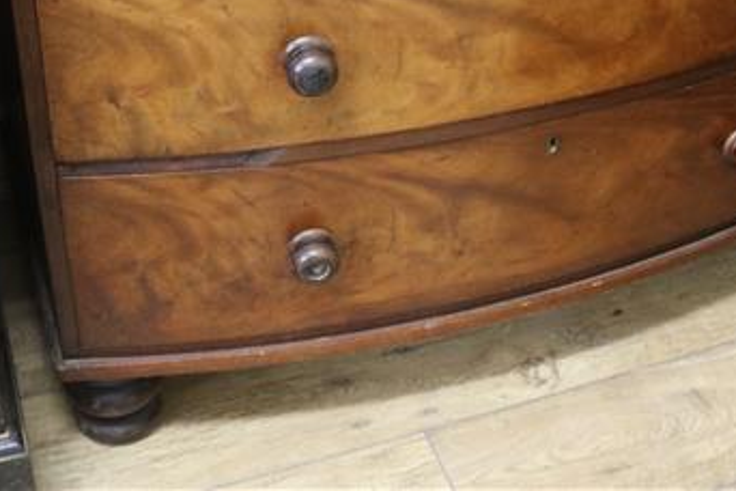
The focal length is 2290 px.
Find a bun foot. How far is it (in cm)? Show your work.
Location: (115, 408)
Edge pixels: (74, 410), (160, 408)
Span in pixels = √((160 − 74)² + (410 − 408)²) = 86 px
Actual span ≈ 9.7 cm
Distance from the camera = focal length × actual span / span in pixels = 2290 × 9.7 / 86 = 258.3 cm
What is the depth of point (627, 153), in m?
2.577
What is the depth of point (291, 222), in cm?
244.1
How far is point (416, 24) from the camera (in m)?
2.369
